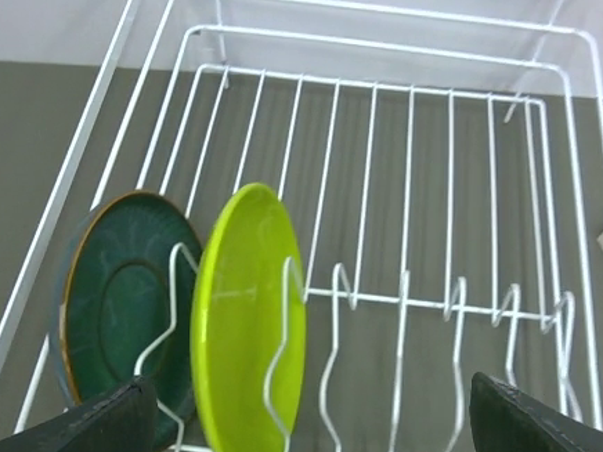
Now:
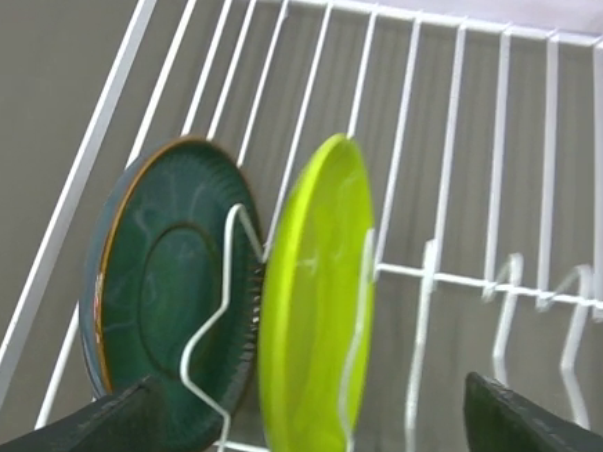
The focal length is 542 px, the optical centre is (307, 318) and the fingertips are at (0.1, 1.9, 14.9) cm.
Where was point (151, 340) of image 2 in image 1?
[112, 359]
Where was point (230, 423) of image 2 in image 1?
[184, 429]
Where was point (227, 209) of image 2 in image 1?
[171, 247]
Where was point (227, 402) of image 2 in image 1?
[182, 412]
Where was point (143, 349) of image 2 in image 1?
[105, 366]
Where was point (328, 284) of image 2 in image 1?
[264, 307]
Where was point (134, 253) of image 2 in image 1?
[93, 287]
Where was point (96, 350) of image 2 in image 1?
[64, 367]
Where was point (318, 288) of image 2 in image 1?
[258, 311]
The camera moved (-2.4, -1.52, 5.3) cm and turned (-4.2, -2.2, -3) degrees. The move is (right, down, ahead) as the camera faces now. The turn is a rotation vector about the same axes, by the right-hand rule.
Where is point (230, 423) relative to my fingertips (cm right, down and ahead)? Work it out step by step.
Same point in image 1: (184, 429)
Lens distortion: small
With the camera's turn undone = (184, 429) rotated by (4.2, 2.2, 3) degrees = (203, 382)
Disparity in y = 382 - 423 = -41 px
Pixels from centre = 382 - 318 = 64 px
Depth = (focal length × move down - pixels from centre × move ahead) / disparity = (542 × (-1.52) - 64 × 5.3) / (-41) = (-823.84 - 339.2) / (-41) = -1163.04 / (-41) = 28.4 cm
Right of the camera = (x - centre x) × depth / focal length = (230 - 307) × 28.4 / 542 = -4.0 cm
Down from the camera = (y - centre y) × depth / focal length = (423 - 318) × 28.4 / 542 = 5.5 cm
From the fingertips = (right, down, depth) - fingertips = (-4.0, 5.5, 28.4) - (0.1, 1.9, 14.9) = (-4.1, 3.6, 13.5) cm
Would closing now pinch that exact spot? no
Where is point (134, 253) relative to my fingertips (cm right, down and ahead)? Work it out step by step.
Same point in image 1: (93, 287)
Lens distortion: small
With the camera's turn undone = (93, 287) rotated by (4.2, 2.2, 3) degrees = (118, 237)
Disparity in x = 118 - 134 = -16 px
Pixels from centre = 118 - 307 = -189 px
Depth = (focal length × move right - pixels from centre × move ahead) / disparity = (542 × (-2.4) - (-189) × 5.3) / (-16) = (-1300.8 - (-1001.7)) / (-16) = -299.1 / (-16) = 18.7 cm
Right of the camera = (x - centre x) × depth / focal length = (134 - 307) × 18.7 / 542 = -6.0 cm
Down from the camera = (y - centre y) × depth / focal length = (253 - 318) × 18.7 / 542 = -2.2 cm
From the fingertips = (right, down, depth) - fingertips = (-6.0, -2.2, 18.7) - (0.1, 1.9, 14.9) = (-6.1, -4.1, 3.8) cm
Would closing now pinch that exact spot? no
